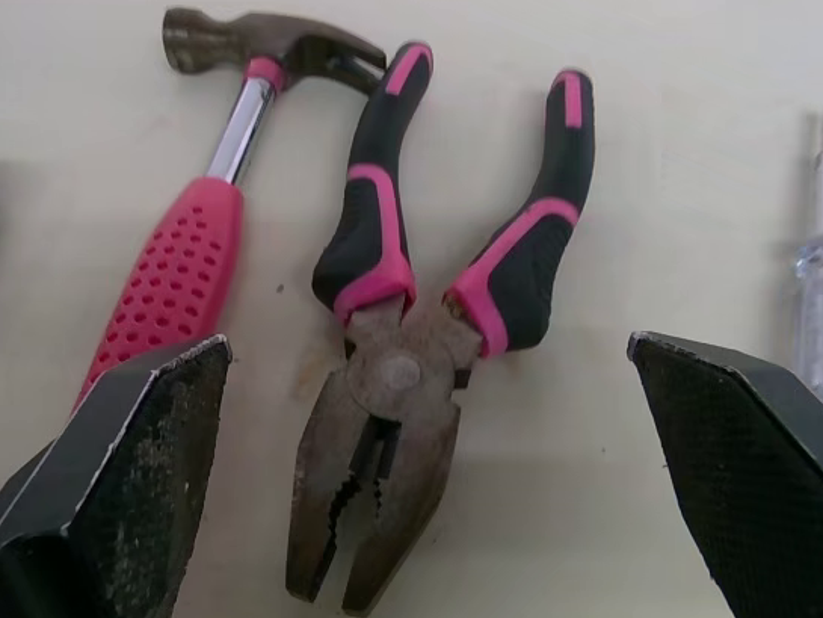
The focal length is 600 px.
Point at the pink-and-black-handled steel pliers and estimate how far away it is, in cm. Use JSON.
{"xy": [382, 425], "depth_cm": 11.5}
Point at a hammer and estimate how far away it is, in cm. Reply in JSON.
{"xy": [175, 292], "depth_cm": 13.1}
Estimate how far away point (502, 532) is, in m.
0.11
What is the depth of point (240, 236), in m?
0.15
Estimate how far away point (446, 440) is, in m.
0.12
